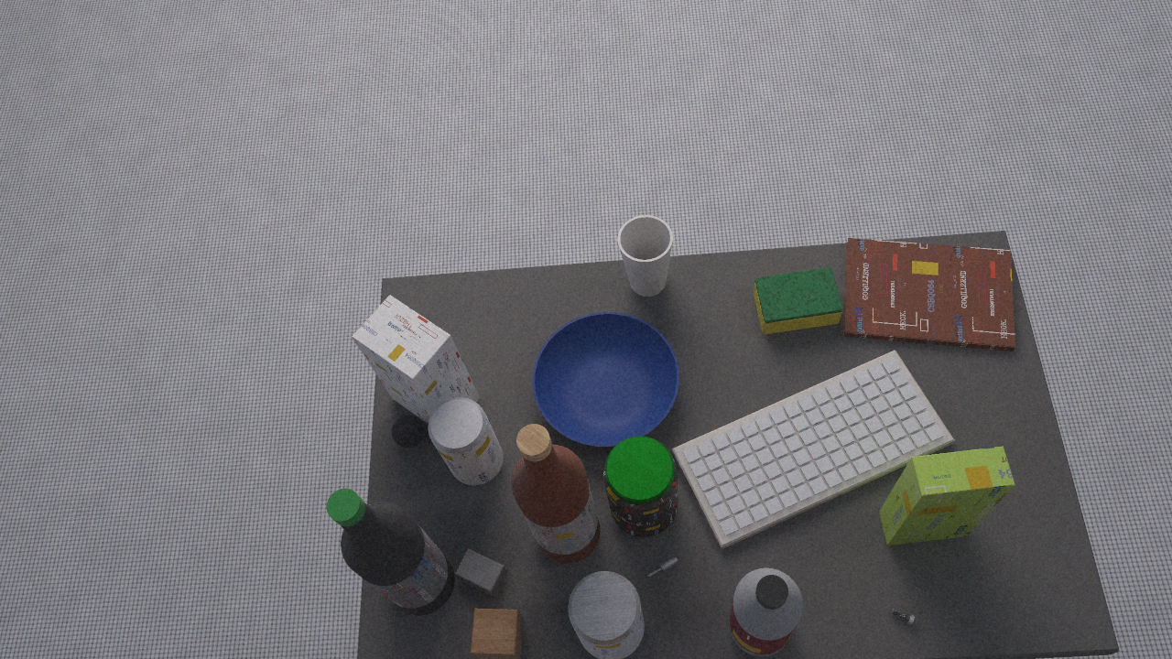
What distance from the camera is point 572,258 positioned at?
6.926ft

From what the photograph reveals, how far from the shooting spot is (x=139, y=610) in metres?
1.847

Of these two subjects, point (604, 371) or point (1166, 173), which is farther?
point (1166, 173)

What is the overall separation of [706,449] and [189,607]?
1.164 m

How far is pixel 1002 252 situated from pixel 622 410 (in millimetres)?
524

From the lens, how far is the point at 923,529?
1.069 meters

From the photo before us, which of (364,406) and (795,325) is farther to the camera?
(364,406)

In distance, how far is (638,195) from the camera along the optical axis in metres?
2.169

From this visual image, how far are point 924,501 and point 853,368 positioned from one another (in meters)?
0.264

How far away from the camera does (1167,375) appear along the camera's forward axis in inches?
73.96

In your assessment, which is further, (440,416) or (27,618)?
(27,618)

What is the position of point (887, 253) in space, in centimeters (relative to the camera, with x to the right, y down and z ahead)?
(38.7, -9.7, 127.4)

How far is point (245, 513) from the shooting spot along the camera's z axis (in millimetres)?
1915

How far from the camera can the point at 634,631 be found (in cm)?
100.8

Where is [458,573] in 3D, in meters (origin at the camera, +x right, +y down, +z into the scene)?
(-0.143, 0.274, 1.116)

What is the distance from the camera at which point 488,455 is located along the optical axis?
44.71 inches

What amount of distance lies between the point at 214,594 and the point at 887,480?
129.1 centimetres

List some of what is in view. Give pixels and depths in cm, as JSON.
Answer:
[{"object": "bowl", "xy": [605, 378], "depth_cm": 123.8}, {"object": "jar", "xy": [641, 486], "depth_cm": 103.7}]
